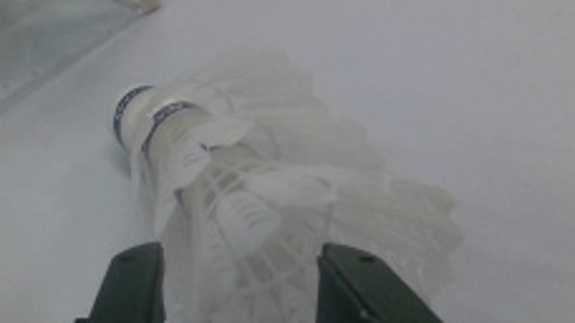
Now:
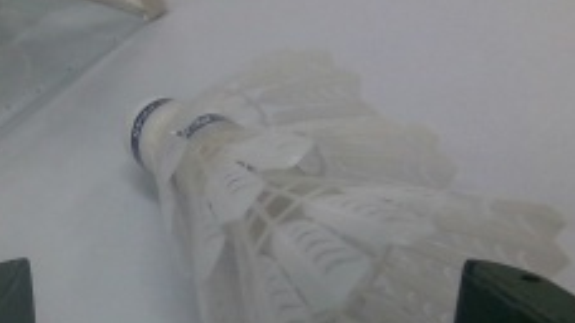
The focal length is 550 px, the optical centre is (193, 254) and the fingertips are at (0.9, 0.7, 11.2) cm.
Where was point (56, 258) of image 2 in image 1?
[39, 225]
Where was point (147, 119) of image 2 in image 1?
[128, 104]
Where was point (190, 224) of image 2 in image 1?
[156, 197]
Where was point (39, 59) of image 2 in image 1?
[37, 44]
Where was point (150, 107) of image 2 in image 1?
[131, 93]
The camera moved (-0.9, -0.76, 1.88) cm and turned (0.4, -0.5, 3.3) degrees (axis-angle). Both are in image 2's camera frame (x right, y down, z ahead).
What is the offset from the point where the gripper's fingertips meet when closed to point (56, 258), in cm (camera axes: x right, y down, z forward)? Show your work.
In image 1: (39, 225)
Lens distortion: small, but the shift is too small to rely on once the turn is undone
Depth by eye ≈ 17.8 cm
Right of the camera = (x - centre x) * depth / focal length = (56 - 193) * 17.8 / 550 = -4.4 cm
Down from the camera = (y - centre y) * depth / focal length = (258 - 254) * 17.8 / 550 = 0.1 cm
From the fingertips = (right, down, depth) - fingertips = (-4.4, 0.1, 17.8) - (0.9, 0.7, 11.2) = (-5.3, -0.6, 6.6) cm
If I closed now, would that point be between the fingertips? no
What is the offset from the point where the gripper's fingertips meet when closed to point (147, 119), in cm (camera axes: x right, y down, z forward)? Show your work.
In image 1: (128, 104)
Lens distortion: small
Corrected for the turn = (128, 104) rotated by (-0.4, 0.5, -3.3) degrees = (125, 112)
Shift in x = 125 - 147 = -22 px
Pixels from centre = 125 - 193 = -68 px
Depth = (focal length * move right - pixels from centre * move ahead) / shift = (550 * (-0.9) - (-68) * 1.88) / (-22) = (-495 - (-127.84)) / (-22) = -367.16 / (-22) = 16.7 cm
Right of the camera = (x - centre x) * depth / focal length = (147 - 193) * 16.7 / 550 = -1.4 cm
Down from the camera = (y - centre y) * depth / focal length = (119 - 254) * 16.7 / 550 = -4.1 cm
From the fingertips = (right, down, depth) - fingertips = (-1.4, -4.1, 16.7) - (0.9, 0.7, 11.2) = (-2.3, -4.8, 5.5) cm
If I closed now, would that point be between the fingertips? no
